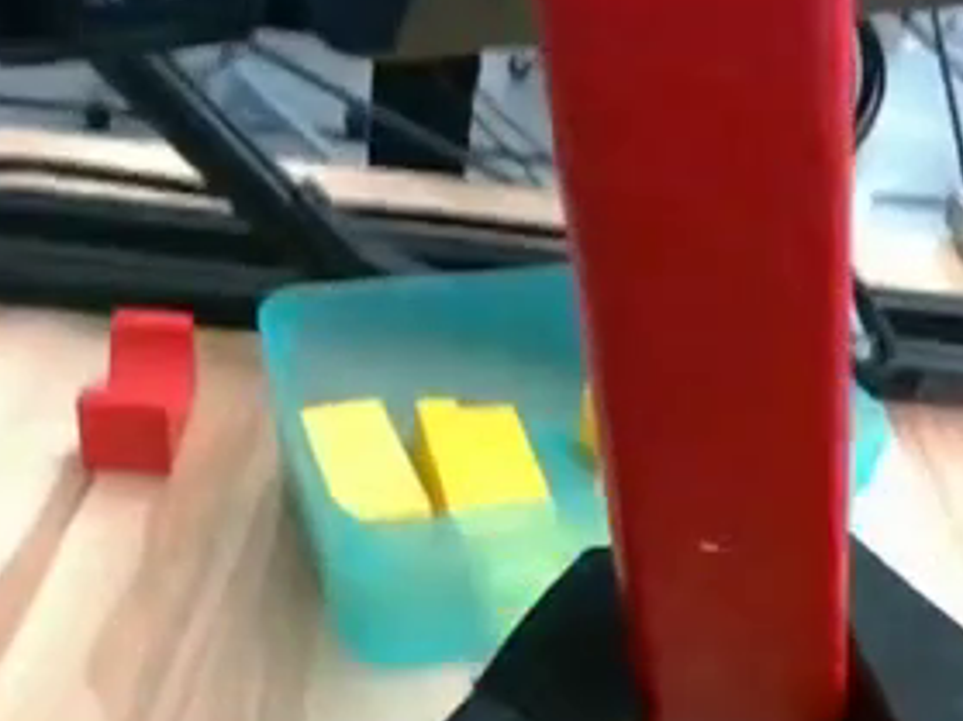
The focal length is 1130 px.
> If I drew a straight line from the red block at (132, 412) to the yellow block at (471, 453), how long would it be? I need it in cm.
11.7 cm
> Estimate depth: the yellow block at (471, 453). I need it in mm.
391 mm
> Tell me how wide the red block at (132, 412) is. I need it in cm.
3.4 cm
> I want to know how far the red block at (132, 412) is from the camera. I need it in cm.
38.7 cm
